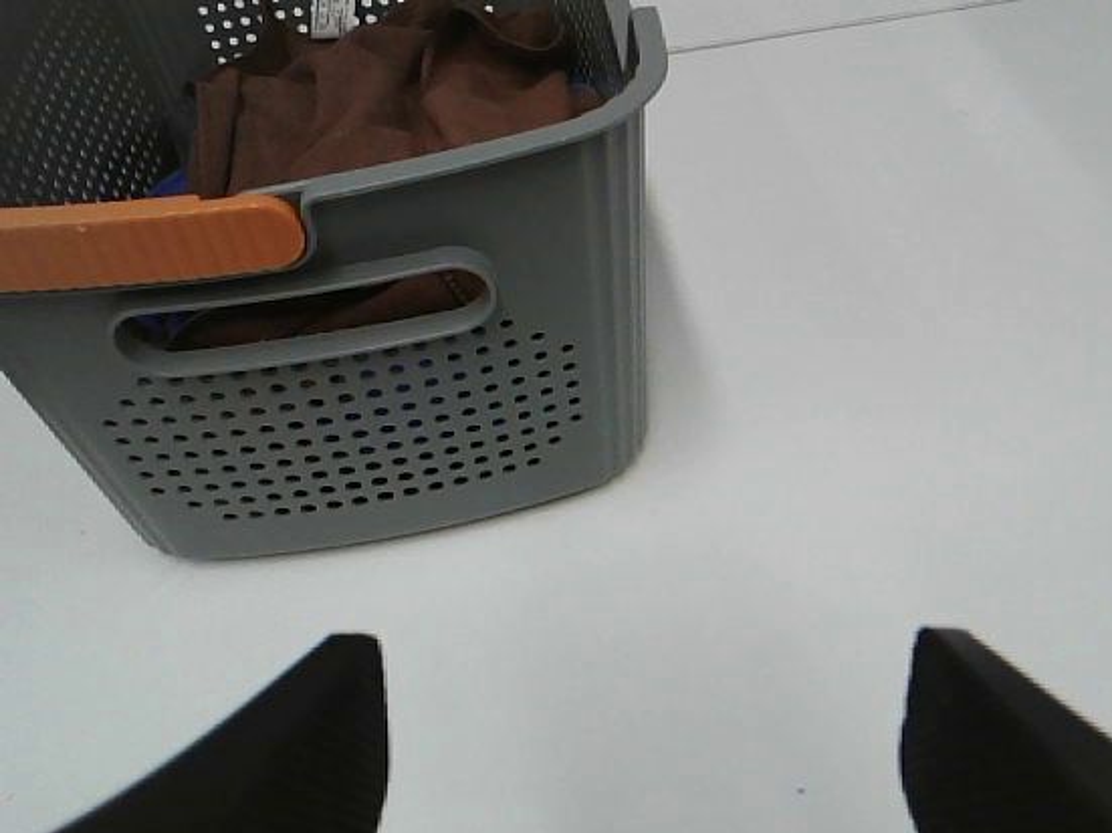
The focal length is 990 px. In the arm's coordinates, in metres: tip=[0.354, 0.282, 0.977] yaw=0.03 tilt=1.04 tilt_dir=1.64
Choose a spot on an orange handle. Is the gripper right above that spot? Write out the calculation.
Orange handle: pixel (142, 241)
Spot straight below the gripper: below the image
Gap right in the image ≈ -0.143 m
Gap up in the image ≈ 0.171 m
Image right, in the arm's axes = (cos(yaw), sin(yaw)) = (cos(0.03), sin(0.03)) = (1.000, 0.030)
Image up, in the arm's axes = (-sin(yaw), cos(yaw)) = (-0.030, 1.000)
Move = gap right × image right + gap up × image up = -0.143 × (1.000, 0.030) + 0.171 × (-0.030, 1.000) = (-0.148, 0.167) m
Target = tip + move = (0.354, 0.282) + (-0.148, 0.167) = (0.206, 0.449) m
Distance to move = √((-0.148)² + 0.167²) = 0.223 m
Lined up (within 0.02 m)? 0.223 ≥ 0.02, so no
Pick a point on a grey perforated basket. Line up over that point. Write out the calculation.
Grey perforated basket: pixel (386, 432)
Spot straight below the gripper: below the image
Gap right in the image ≈ -0.102 m
Gap up in the image ≈ 0.187 m
Image right, in the arm's axes = (cos(yaw), sin(yaw)) = (cos(0.03), sin(0.03)) = (1.000, 0.030)
Image up, in the arm's axes = (-sin(yaw), cos(yaw)) = (-0.030, 1.000)
Move = gap right × image right + gap up × image up = -0.102 × (1.000, 0.030) + 0.187 × (-0.030, 1.000) = (-0.108, 0.184) m
Target = tip + move = (0.354, 0.282) + (-0.108, 0.184) = (0.246, 0.466) m
Distance to move = √((-0.108)² + 0.184²) = 0.213 m
Lined up to begin with (within 0.02 m)? 0.213 ≥ 0.02, so no
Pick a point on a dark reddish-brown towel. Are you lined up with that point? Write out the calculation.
Dark reddish-brown towel: pixel (386, 91)
Spot straight below the gripper: below the image
Gap right in the image ≈ -0.124 m
Gap up in the image ≈ 0.371 m
Image right, in the arm's axes = (cos(yaw), sin(yaw)) = (cos(0.03), sin(0.03)) = (1.000, 0.030)
Image up, in the arm's axes = (-sin(yaw), cos(yaw)) = (-0.030, 1.000)
Move = gap right × image right + gap up × image up = -0.124 × (1.000, 0.030) + 0.371 × (-0.030, 1.000) = (-0.135, 0.367) m
Target = tip + move = (0.354, 0.282) + (-0.135, 0.367) = (0.219, 0.649) m
Distance to move = √((-0.135)² + 0.367²) = 0.391 m
Lined up (within 0.02 m)? 0.391 ≥ 0.02, so no
